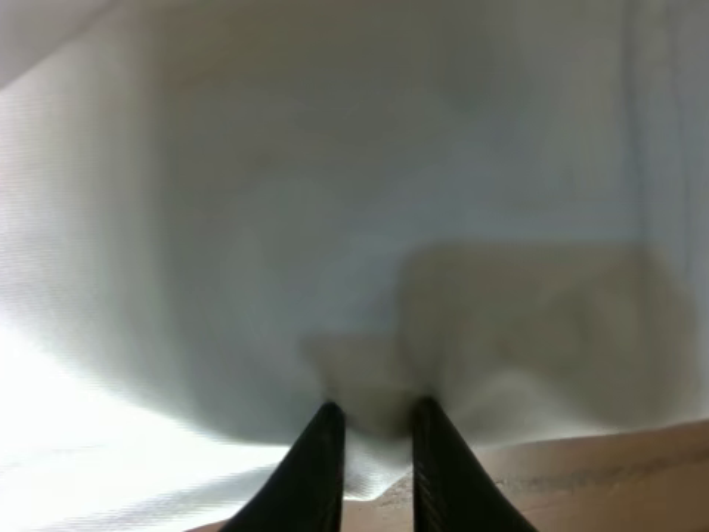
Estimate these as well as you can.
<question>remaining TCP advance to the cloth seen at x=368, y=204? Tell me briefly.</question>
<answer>Around 0.008 metres to go.</answer>
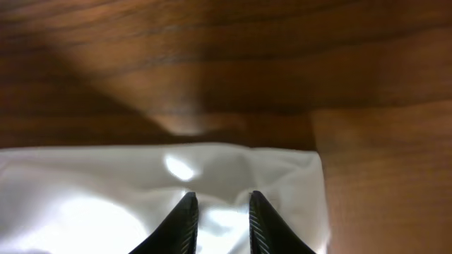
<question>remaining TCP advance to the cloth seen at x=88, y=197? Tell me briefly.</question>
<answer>Around 0.026 metres to go.</answer>
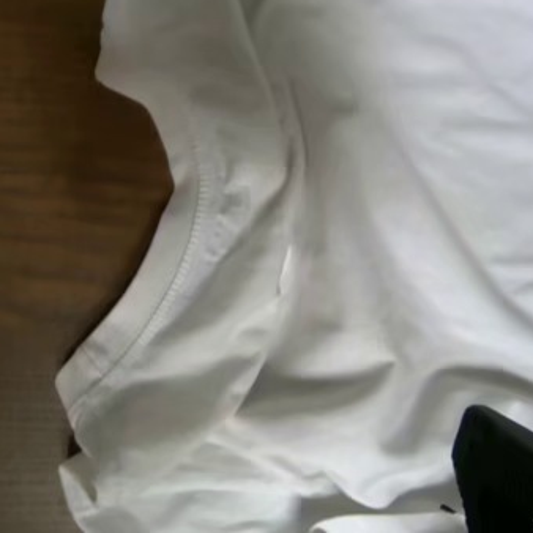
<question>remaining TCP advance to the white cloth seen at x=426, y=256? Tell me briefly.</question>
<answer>Around 0.156 metres to go.</answer>
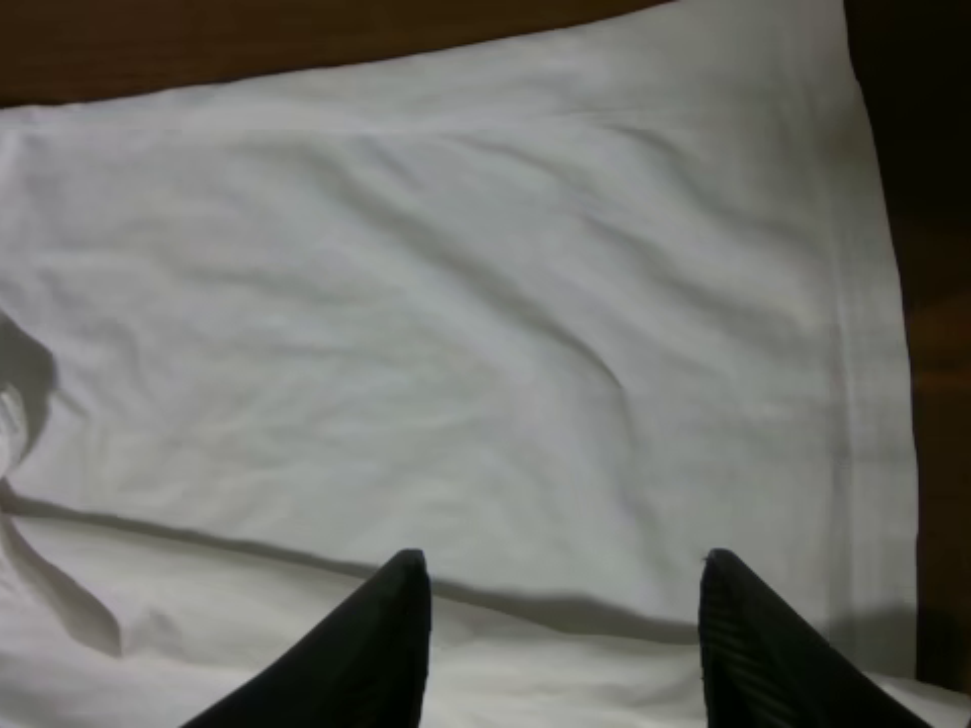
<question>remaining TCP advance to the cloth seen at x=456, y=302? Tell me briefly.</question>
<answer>Around 0.159 metres to go.</answer>
